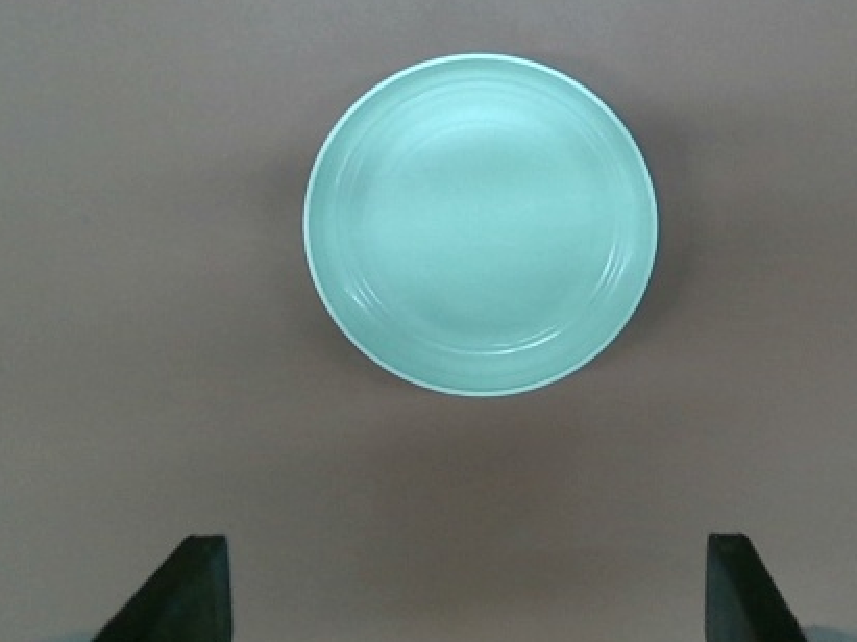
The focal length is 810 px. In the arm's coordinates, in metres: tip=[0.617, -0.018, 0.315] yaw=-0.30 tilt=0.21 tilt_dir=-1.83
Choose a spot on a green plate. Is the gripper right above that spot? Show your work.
Green plate: at (480, 221)
Where the gripper would land: (496, 196)
Offset right in the image ≈ -0.010 m
Offset up in the image ≈ -0.015 m
Image right, in the arm's axes = (cos(yaw), sin(yaw)) = (cos(-0.30), sin(-0.30)) = (0.955, -0.296)
Image up, in the arm's axes = (-sin(yaw), cos(yaw)) = (0.296, 0.955)
Move = offset right × image right + offset up × image up = -0.010 × (0.955, -0.296) + (-0.015) × (0.296, 0.955) = (-0.014, -0.011) m
New position = tip + move = (0.617, -0.018) + (-0.014, -0.011) = (0.603, -0.029) m
Length of the move = √((-0.014)² + (-0.011)²) = 0.018 m
Lined up (within 0.02 m)? 0.018 < 0.02, so yes
